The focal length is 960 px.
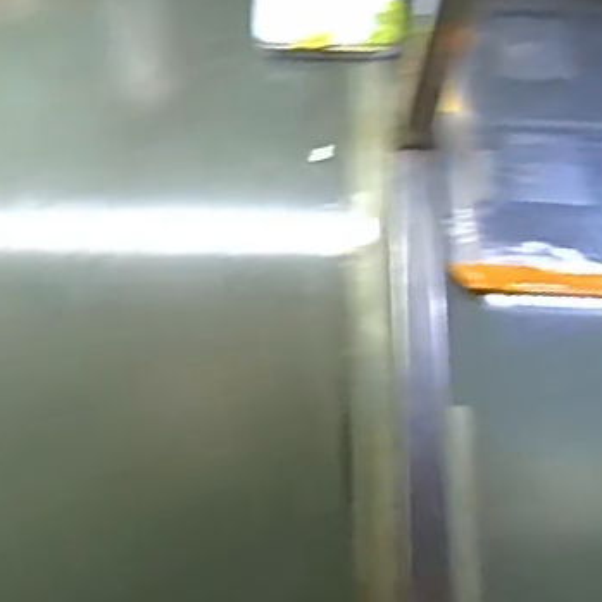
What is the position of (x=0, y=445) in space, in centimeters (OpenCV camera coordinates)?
(-22.2, 10.7, 69.7)

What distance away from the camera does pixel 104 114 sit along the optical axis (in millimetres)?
887

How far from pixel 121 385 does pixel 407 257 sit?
0.764 feet

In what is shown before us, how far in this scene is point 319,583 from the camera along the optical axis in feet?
2.107

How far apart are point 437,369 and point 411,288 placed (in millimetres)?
63

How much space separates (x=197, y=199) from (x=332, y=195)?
102 millimetres

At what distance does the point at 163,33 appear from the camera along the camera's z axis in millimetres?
860

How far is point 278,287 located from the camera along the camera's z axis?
2.269 ft

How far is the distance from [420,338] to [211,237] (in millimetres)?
169

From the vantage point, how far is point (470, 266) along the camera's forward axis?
71.7 cm

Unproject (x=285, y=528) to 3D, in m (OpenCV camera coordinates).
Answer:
(-0.012, 0.155, 0.664)

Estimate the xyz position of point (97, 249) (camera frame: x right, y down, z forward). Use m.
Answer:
(-0.155, -0.040, 0.723)

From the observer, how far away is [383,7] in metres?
0.789

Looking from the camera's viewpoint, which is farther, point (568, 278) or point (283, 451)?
point (568, 278)

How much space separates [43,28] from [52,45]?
1.7cm

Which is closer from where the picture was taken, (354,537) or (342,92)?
(354,537)

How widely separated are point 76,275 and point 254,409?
0.171 meters

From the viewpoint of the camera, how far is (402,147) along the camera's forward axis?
756 mm

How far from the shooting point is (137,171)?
73.7 cm

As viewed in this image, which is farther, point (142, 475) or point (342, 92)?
point (342, 92)

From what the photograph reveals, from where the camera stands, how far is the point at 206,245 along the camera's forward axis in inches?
28.11
